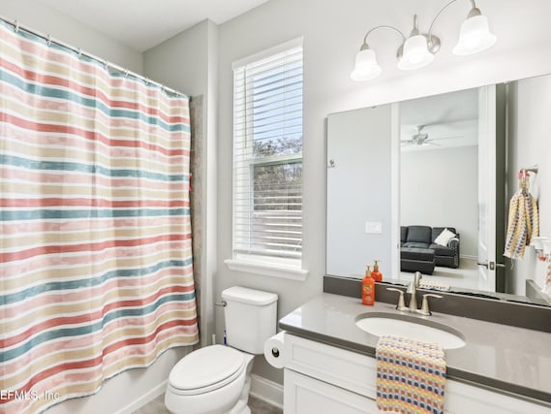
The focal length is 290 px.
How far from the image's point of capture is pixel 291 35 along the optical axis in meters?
1.86

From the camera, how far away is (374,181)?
1612 millimetres

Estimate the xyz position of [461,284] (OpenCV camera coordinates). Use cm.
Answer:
(87, 36, 141)

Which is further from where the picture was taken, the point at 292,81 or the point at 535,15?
the point at 292,81

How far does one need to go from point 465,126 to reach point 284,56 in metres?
1.16

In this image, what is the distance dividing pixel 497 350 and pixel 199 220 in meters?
1.76

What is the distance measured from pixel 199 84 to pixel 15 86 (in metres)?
1.15

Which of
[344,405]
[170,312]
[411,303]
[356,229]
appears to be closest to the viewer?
[344,405]

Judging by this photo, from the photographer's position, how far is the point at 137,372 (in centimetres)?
179

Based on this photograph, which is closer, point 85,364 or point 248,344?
point 85,364

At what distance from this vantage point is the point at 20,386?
121cm

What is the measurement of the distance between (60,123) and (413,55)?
1.72 meters

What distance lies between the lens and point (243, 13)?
80.8 inches

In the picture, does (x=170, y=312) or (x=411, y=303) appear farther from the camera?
(x=170, y=312)

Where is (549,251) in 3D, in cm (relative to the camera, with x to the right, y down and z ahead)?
(105, 17, 117)

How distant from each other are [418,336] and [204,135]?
1.78 meters

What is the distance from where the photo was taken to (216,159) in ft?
7.17

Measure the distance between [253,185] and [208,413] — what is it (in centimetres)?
136

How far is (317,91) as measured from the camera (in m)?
1.77

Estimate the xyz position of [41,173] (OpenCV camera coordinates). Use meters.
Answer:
(-1.12, -0.16, 1.35)

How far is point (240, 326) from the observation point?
1.85m

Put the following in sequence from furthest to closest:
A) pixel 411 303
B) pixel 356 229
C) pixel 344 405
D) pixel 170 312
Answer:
pixel 170 312 > pixel 356 229 > pixel 411 303 > pixel 344 405

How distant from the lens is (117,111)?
1693 millimetres
